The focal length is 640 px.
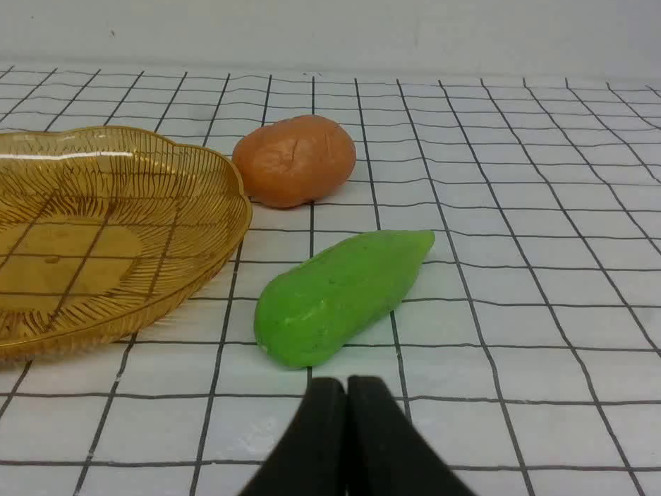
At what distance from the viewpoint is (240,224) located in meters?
0.383

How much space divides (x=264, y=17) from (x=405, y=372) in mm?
517

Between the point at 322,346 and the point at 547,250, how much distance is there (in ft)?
0.650

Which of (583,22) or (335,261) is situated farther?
(583,22)

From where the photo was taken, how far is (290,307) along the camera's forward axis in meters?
0.314

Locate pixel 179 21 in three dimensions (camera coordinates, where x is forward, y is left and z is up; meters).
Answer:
(0.723, 0.169, 0.254)

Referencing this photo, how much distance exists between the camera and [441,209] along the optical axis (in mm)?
482

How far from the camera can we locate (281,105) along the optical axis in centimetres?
65.8

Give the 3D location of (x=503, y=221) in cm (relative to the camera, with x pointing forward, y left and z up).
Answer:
(47.0, -12.6, 1.9)

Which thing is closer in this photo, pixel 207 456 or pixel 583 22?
pixel 207 456

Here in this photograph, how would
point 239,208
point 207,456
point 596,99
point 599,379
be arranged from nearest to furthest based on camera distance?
point 207,456 → point 599,379 → point 239,208 → point 596,99

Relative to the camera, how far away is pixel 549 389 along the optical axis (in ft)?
1.076

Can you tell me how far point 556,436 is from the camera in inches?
11.92

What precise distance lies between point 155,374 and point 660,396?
0.257m

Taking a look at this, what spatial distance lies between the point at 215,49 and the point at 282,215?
355 mm

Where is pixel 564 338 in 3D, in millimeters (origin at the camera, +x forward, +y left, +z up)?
(361, -132, -51)

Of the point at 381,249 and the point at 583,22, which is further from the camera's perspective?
the point at 583,22

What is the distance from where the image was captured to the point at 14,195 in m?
0.461

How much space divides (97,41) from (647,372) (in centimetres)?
65.8

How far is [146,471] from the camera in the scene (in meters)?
0.276

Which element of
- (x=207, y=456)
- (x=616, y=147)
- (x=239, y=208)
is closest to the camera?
(x=207, y=456)

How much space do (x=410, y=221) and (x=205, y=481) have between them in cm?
25.4

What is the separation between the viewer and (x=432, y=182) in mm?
521
